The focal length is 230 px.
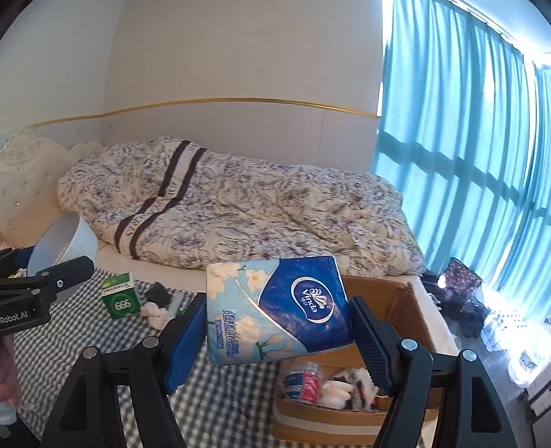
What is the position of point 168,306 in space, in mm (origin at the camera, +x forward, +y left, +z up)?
(486, 260, -196)

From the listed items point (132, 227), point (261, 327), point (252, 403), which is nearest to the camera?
point (261, 327)

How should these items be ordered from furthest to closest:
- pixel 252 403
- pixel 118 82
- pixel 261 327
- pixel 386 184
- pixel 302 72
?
pixel 118 82, pixel 302 72, pixel 386 184, pixel 252 403, pixel 261 327

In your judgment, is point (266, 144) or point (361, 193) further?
point (266, 144)

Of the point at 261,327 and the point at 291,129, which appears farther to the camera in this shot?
the point at 291,129

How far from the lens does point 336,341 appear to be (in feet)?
0.312

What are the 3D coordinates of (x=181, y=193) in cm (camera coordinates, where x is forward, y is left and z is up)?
(93.8, 41.1, 13.5)

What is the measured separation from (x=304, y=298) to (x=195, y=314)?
51 millimetres

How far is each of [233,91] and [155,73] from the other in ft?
2.114

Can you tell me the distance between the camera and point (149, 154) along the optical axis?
0.941m

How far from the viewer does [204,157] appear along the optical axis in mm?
1077

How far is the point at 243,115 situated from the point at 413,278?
120.9cm

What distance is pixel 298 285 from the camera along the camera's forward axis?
0.109 m

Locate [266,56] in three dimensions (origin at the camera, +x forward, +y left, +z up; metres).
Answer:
(1.103, 0.057, 1.000)

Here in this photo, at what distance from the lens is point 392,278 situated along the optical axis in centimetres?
64.3

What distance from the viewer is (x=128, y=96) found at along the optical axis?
127.0 centimetres

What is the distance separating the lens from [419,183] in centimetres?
130.0

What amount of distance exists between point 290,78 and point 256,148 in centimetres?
47.2

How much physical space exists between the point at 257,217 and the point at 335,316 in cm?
76.8

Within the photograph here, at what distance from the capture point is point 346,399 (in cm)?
27.2

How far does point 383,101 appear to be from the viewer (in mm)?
1155

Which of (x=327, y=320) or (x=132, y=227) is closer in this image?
(x=327, y=320)

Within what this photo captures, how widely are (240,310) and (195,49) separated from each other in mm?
1654
